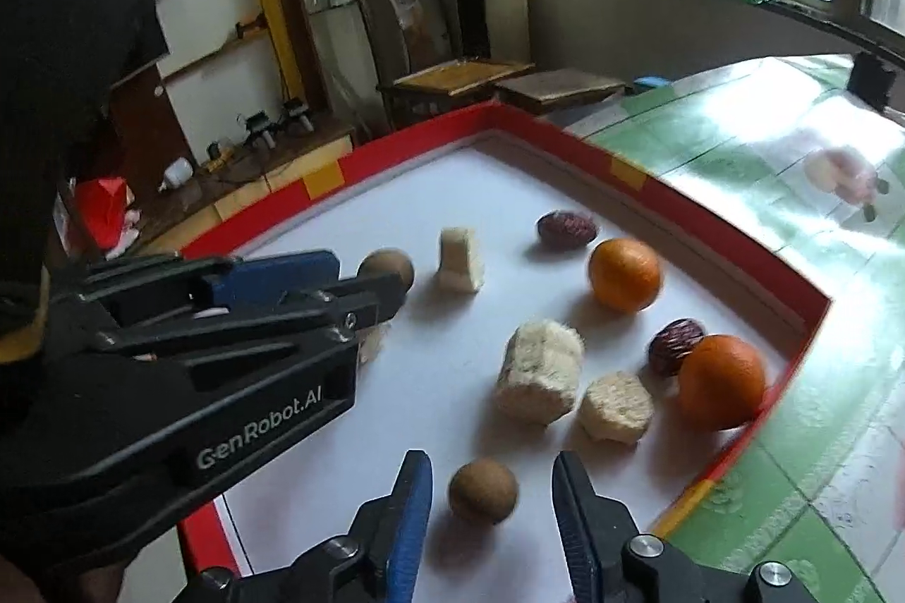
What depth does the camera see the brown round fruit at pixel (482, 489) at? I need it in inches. Depth: 4.8 in.
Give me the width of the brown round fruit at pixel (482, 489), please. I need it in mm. Around 20 mm across.
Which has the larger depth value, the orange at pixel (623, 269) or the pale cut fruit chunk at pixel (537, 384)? The orange is deeper.
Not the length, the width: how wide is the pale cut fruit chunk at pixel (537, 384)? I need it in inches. Around 1.0 in across.
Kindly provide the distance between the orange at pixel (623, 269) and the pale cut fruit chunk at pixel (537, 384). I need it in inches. About 2.6 in, straight-line.
